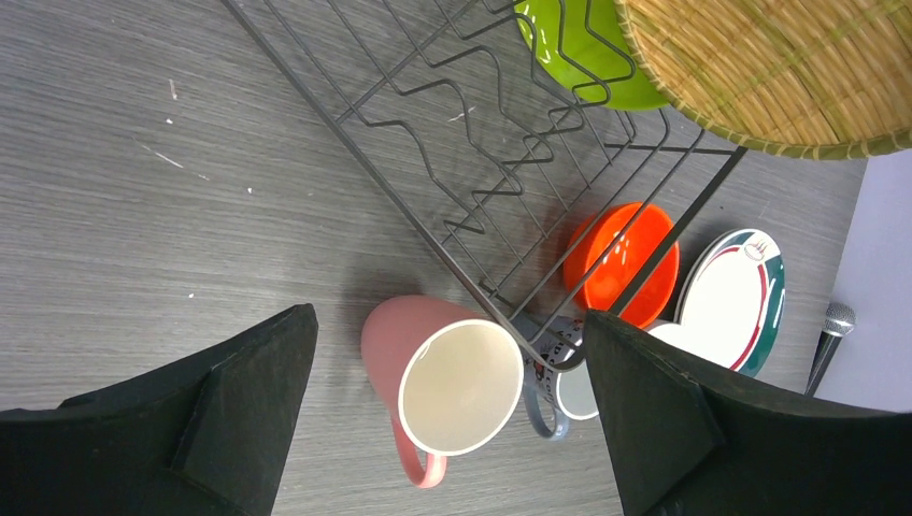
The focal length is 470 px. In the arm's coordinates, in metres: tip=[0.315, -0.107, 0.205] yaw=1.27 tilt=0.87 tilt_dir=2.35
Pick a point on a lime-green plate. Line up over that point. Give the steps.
Lime-green plate: pixel (635, 96)
Where the gripper would land: (311, 254)
Gap right in the image: about 0.217 m
Gap up in the image: about 0.111 m
Image right, in the arm's axes = (cos(yaw), sin(yaw)) = (cos(1.27), sin(1.27)) = (0.296, 0.955)
Image up, in the arm's axes = (-sin(yaw), cos(yaw)) = (-0.955, 0.296)
Move = gap right * image right + gap up * image up = 0.217 * (0.296, 0.955) + 0.111 * (-0.955, 0.296) = (-0.042, 0.240) m
Target = tip + move = (0.315, -0.107) + (-0.042, 0.240) = (0.273, 0.133) m
Length of the move = sqrt((-0.042)^2 + 0.240^2) = 0.244 m
Lined up to begin with (within 0.02 m)? 0.244 >= 0.02, so no
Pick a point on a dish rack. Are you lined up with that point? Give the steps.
Dish rack: pixel (517, 182)
Where the gripper would land: (311, 254)
Gap right in the image: about 0.164 m
Gap up in the image: about 0.050 m
Image right, in the arm's axes = (cos(yaw), sin(yaw)) = (cos(1.27), sin(1.27)) = (0.296, 0.955)
Image up, in the arm's axes = (-sin(yaw), cos(yaw)) = (-0.955, 0.296)
Move = gap right * image right + gap up * image up = 0.164 * (0.296, 0.955) + 0.050 * (-0.955, 0.296) = (0.001, 0.171) m
Target = tip + move = (0.315, -0.107) + (0.001, 0.171) = (0.316, 0.064) m
Length of the move = sqrt(0.001^2 + 0.171^2) = 0.171 m
Lined up (within 0.02 m)? 0.171 >= 0.02, so no
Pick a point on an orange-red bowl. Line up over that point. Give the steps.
Orange-red bowl: pixel (599, 292)
Where the gripper would land: (311, 254)
Gap right in the image: about 0.239 m
Gap up in the image: about -0.045 m
Image right, in the arm's axes = (cos(yaw), sin(yaw)) = (cos(1.27), sin(1.27)) = (0.296, 0.955)
Image up, in the arm's axes = (-sin(yaw), cos(yaw)) = (-0.955, 0.296)
Move = gap right * image right + gap up * image up = 0.239 * (0.296, 0.955) + (-0.045) * (-0.955, 0.296) = (0.114, 0.215) m
Target = tip + move = (0.315, -0.107) + (0.114, 0.215) = (0.429, 0.108) m
Length of the move = sqrt(0.114^2 + 0.215^2) = 0.243 m
Lined up to begin with (within 0.02 m)? 0.243 >= 0.02, so no
